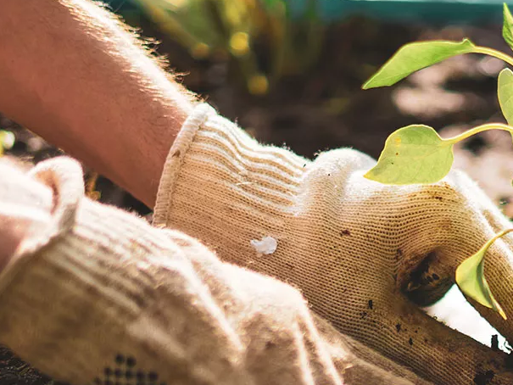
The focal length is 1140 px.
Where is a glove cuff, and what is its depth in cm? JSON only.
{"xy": [223, 177], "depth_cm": 50.8}
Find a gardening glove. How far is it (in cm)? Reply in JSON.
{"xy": [387, 261], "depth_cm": 49.4}
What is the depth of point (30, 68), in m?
0.526
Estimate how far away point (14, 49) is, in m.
0.526
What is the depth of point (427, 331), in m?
0.491
